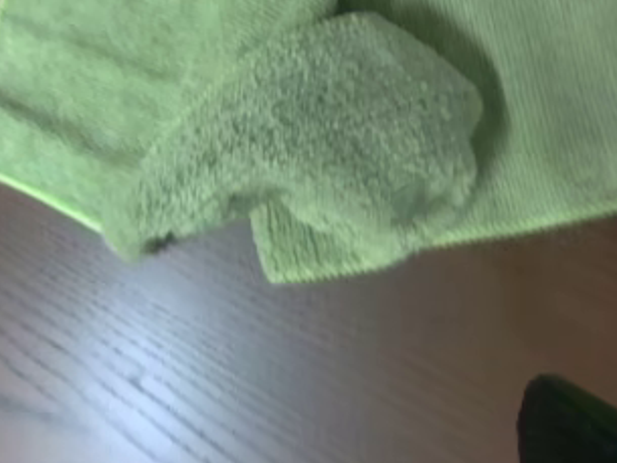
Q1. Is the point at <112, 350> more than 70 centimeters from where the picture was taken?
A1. no

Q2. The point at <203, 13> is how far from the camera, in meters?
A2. 0.243 meters

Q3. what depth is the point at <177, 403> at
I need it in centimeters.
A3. 27.4 centimeters

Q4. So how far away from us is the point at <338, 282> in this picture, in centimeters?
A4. 25.7 centimeters

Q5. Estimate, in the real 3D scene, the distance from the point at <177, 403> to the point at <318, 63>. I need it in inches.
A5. 6.1 inches

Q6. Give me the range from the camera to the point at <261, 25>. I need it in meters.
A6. 0.215 meters

